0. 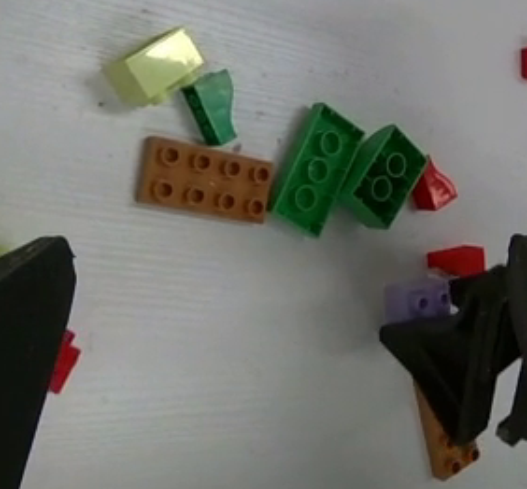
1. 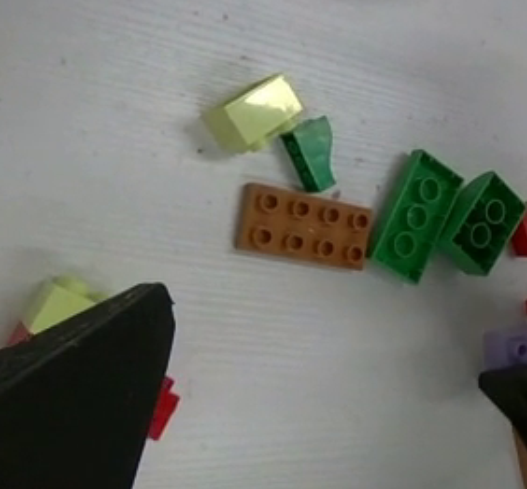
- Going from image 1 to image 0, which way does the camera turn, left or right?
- right
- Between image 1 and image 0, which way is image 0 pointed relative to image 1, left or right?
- right
